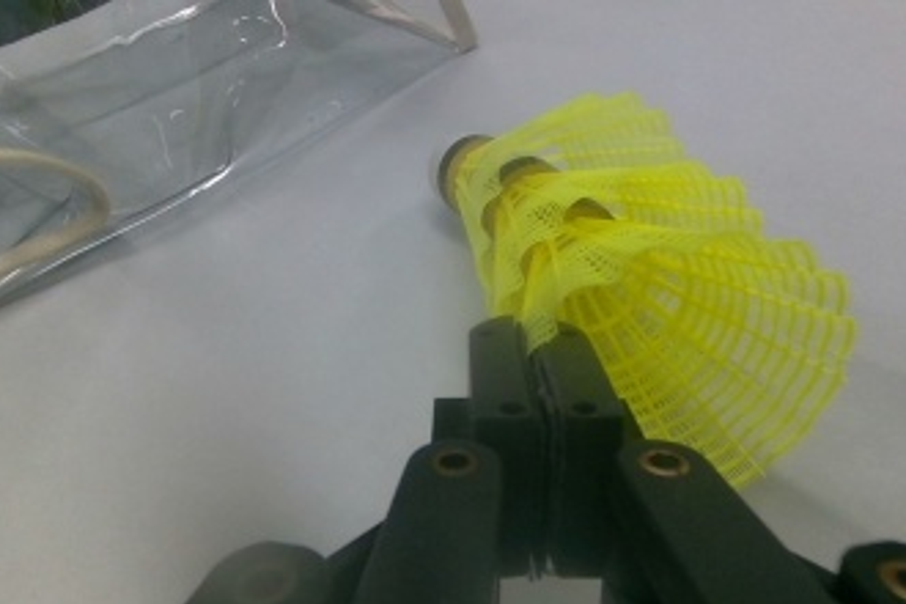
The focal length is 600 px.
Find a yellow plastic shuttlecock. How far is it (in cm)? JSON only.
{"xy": [561, 174], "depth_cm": 13.9}
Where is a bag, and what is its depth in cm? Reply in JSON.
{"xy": [83, 108], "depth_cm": 30.7}
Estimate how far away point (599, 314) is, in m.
0.156
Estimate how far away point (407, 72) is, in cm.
27.8
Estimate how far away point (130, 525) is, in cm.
15.0
